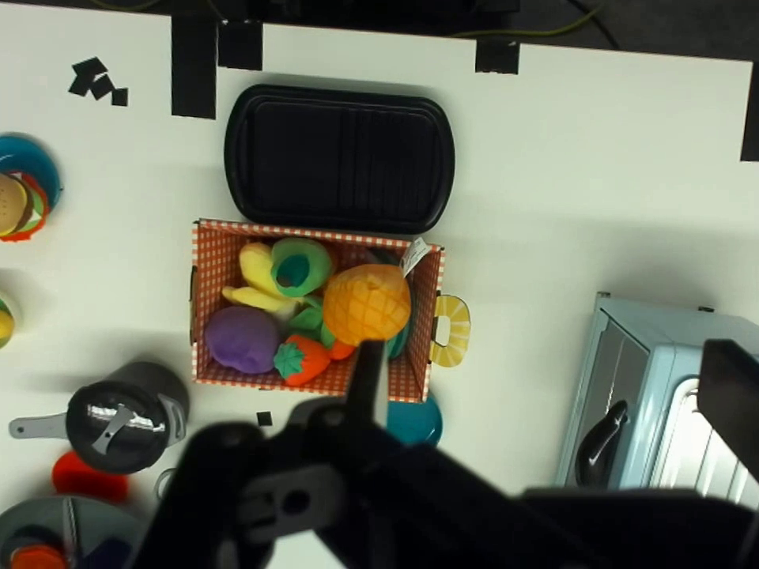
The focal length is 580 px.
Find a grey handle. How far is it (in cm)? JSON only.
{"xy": [30, 427], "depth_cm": 66.0}
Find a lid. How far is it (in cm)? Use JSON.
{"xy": [339, 155], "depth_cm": 68.2}
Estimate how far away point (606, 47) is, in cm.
151.4
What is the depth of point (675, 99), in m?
0.690
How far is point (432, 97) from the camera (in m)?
0.680
